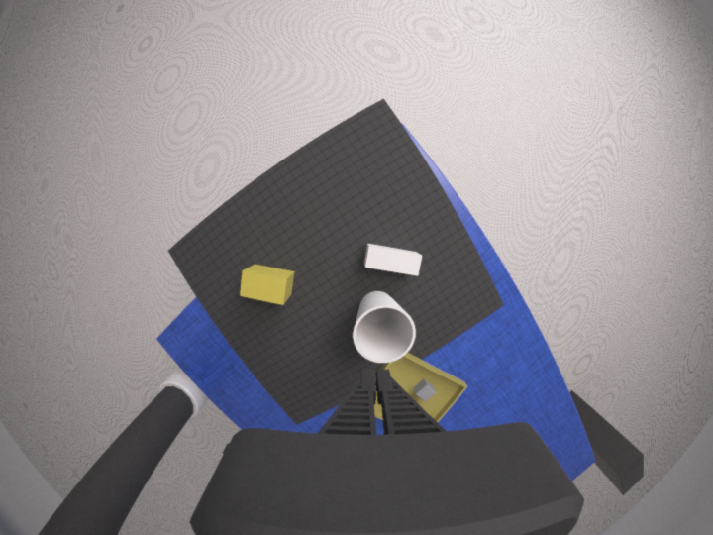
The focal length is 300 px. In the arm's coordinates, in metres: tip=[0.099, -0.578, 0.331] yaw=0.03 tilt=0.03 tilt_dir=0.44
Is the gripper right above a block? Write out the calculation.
Block: pixel (392, 260)
Going straight down, the gripper lands at: (359, 273)
Gap right in the image ≈ 0.042 m
Gap up in the image ≈ 0.028 m
Image right, in the arm's axes = (cos(yaw), sin(yaw)) = (cos(0.03), sin(0.03)) = (1.000, 0.030)
Image up, in the arm's axes = (-sin(yaw), cos(yaw)) = (-0.030, 1.000)
Move = gap right · image right + gap up · image up = 0.042 · (1.000, 0.030) + 0.028 · (-0.030, 1.000) = (0.041, 0.029) m
Target = tip + move = (0.099, -0.578) + (0.041, 0.029) = (0.140, -0.549) m
Distance to move = √(0.041² + 0.029²) = 0.050 m
Lined up (within 0.02 m)? 0.050 ≥ 0.02, so no
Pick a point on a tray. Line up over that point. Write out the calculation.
Tray: pixel (434, 375)
Going straight down, the gripper lands at: (359, 273)
Gap right in the image ≈ 0.128 m
Gap up in the image ≈ -0.171 m
Image right, in the arm's axes = (cos(yaw), sin(yaw)) = (cos(0.03), sin(0.03)) = (1.000, 0.030)
Image up, in the arm's axes = (-sin(yaw), cos(yaw)) = (-0.030, 1.000)
Move = gap right · image right + gap up · image up = 0.128 · (1.000, 0.030) + (-0.171) · (-0.030, 1.000) = (0.133, -0.167) m
Target = tip + move = (0.099, -0.578) + (0.133, -0.167) = (0.232, -0.745) m
Distance to move = √(0.133² + (-0.167)²) = 0.213 m
Already lined up (within 0.02 m)? 0.213 ≥ 0.02, so no
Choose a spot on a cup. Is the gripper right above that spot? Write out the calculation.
Cup: pixel (382, 329)
Going straight down, the gripper lands at: (359, 273)
Gap right in the image ≈ 0.034 m
Gap up in the image ≈ -0.075 m
Image right, in the arm's axes = (cos(yaw), sin(yaw)) = (cos(0.03), sin(0.03)) = (1.000, 0.030)
Image up, in the arm's axes = (-sin(yaw), cos(yaw)) = (-0.030, 1.000)
Move = gap right · image right + gap up · image up = 0.034 · (1.000, 0.030) + (-0.075) · (-0.030, 1.000) = (0.036, -0.074) m
Target = tip + move = (0.099, -0.578) + (0.036, -0.074) = (0.135, -0.652) m
Distance to move = √(0.036² + (-0.074)²) = 0.082 m
Lined up (within 0.02 m)? 0.082 ≥ 0.02, so no
